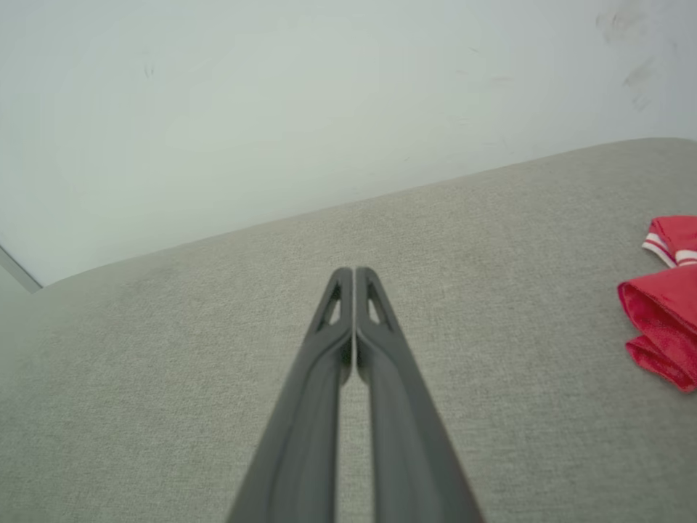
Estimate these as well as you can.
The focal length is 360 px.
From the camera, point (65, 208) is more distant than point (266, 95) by 7.1in.
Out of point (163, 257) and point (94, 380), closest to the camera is point (94, 380).
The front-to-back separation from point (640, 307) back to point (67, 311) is 11.5in.
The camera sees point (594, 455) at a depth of 7.0in.
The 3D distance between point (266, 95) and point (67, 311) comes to 17.9in.
